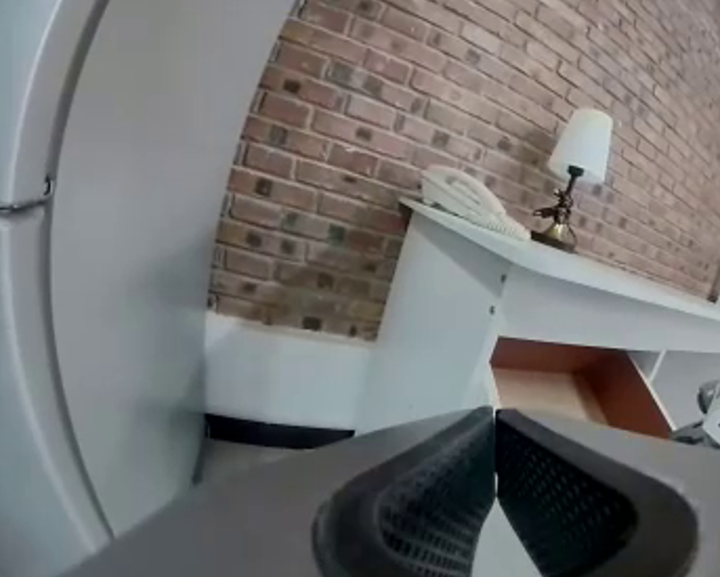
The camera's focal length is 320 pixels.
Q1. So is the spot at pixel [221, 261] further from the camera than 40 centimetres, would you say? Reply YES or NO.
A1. YES

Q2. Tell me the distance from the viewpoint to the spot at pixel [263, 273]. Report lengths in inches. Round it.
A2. Around 31 inches.

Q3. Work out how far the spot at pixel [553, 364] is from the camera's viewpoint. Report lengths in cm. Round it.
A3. 44 centimetres, roughly.

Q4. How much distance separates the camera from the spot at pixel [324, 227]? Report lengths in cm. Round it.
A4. 77 centimetres.

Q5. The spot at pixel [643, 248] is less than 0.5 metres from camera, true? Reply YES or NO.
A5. NO

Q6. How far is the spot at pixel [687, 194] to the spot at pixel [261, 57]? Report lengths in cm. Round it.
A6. That's roughly 153 centimetres.

